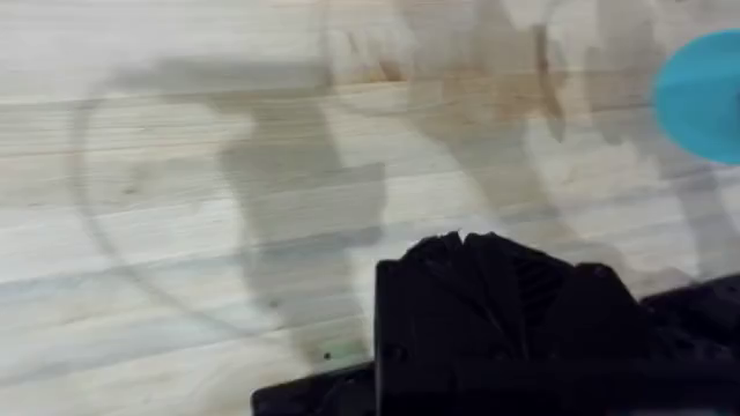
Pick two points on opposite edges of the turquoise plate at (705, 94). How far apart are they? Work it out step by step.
Actual size ≈ 10.1 cm
Edges: (696, 38), (696, 154)
Size in the image = 154 - 38 = 116 px
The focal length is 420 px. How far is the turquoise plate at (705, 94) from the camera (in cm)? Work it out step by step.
Distance from the camera = focal length × actual size / size in the image = 420 × 10.1 / 116 = 36.6 cm
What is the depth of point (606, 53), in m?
0.460
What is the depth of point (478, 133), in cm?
43.5
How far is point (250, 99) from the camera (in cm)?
36.5
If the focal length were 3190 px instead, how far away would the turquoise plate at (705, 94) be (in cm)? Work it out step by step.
Distance from the camera = focal length × actual size / size in the image = 3190 × 10.1 / 116 = 277.8 cm
